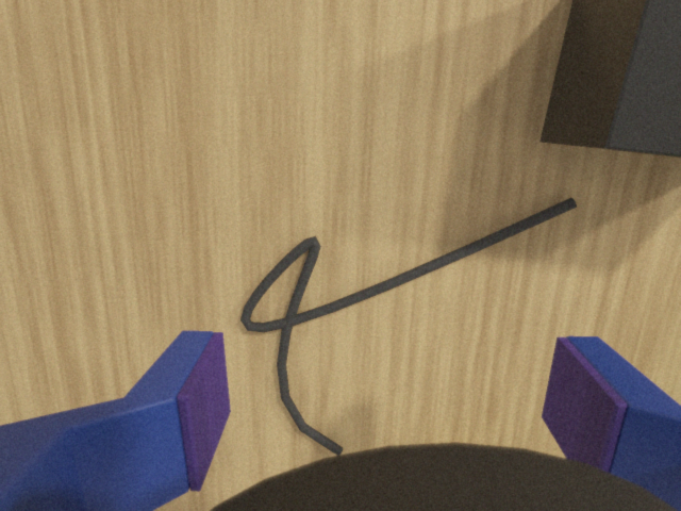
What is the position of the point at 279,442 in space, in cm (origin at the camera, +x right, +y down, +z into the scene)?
(-2.7, 8.2, 19.1)

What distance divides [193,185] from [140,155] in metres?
0.021

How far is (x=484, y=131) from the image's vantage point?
150 mm

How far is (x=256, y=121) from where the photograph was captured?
6.00 inches

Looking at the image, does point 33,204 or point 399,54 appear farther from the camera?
point 33,204

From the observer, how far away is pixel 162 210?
16.3 centimetres

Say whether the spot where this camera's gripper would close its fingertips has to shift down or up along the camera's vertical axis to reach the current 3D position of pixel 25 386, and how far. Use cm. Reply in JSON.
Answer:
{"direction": "down", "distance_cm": 2.7}

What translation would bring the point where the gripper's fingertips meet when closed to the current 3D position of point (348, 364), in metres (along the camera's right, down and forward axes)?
(-0.008, 0.015, 0.070)

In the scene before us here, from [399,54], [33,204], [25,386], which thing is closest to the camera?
[399,54]

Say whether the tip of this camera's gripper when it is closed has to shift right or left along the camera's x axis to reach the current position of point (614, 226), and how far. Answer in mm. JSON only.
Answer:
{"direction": "right", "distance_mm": 88}

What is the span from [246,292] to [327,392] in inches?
2.14

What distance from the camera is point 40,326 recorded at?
0.179 meters

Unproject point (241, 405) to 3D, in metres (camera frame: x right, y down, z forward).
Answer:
(-0.043, 0.064, 0.186)

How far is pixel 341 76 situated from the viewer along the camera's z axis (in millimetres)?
147

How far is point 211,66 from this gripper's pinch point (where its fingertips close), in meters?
0.116

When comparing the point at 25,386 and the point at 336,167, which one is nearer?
the point at 336,167

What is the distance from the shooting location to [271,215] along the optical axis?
162mm

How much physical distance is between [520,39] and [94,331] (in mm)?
193

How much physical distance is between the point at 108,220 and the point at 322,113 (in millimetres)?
91

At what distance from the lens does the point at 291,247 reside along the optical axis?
0.165 m

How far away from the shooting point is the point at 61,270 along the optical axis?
0.564ft

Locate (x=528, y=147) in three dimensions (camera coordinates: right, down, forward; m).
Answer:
(0.065, -0.037, 0.151)

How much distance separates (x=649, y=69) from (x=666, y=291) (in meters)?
0.096

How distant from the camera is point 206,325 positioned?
17.6 centimetres

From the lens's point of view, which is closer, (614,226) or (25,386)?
(614,226)

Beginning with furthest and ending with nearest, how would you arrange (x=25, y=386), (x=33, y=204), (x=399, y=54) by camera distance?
(x=25, y=386)
(x=33, y=204)
(x=399, y=54)

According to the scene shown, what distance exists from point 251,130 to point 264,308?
6.8 cm
